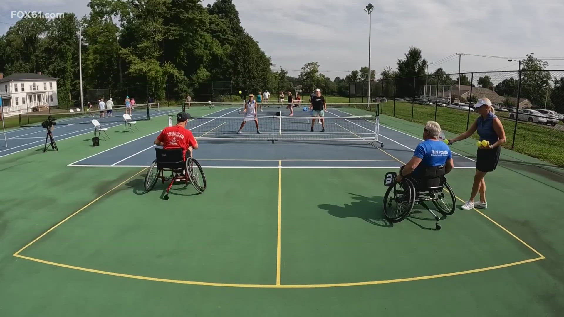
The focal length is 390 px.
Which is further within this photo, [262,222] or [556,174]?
[556,174]

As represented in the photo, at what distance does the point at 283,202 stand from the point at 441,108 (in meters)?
32.1

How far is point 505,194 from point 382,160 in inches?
158

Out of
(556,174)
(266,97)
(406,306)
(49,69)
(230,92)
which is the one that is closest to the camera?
(406,306)

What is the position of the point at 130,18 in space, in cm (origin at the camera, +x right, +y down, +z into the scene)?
(-2162, -1999, 5509)

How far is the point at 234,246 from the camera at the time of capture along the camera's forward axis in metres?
5.70

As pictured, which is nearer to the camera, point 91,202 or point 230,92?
point 91,202

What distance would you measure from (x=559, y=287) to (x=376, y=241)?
227cm

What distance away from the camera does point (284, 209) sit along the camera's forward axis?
23.8ft

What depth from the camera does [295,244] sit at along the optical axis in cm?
575

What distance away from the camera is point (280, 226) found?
645cm

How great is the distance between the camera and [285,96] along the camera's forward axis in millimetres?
64688

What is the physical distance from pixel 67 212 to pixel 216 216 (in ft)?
9.36

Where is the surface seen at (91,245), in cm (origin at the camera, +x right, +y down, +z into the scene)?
(-283, 130, 575)

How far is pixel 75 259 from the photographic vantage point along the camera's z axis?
210 inches

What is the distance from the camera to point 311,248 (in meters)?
5.61

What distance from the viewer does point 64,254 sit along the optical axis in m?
5.48

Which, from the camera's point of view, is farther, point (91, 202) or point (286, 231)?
point (91, 202)

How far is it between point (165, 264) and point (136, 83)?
51002mm

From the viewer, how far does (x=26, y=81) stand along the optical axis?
204 ft

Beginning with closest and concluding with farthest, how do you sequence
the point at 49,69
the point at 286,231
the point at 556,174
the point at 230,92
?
the point at 286,231 < the point at 556,174 < the point at 230,92 < the point at 49,69

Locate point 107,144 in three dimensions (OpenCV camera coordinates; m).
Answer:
(-6.87, -0.54, 15.18)

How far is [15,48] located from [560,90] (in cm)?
9199
